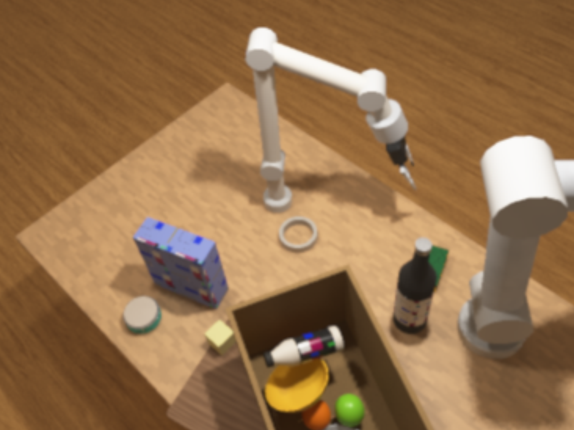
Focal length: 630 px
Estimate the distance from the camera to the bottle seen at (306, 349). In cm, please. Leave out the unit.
123
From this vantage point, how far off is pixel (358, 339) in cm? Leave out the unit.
136
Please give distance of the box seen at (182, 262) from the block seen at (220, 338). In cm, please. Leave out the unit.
19
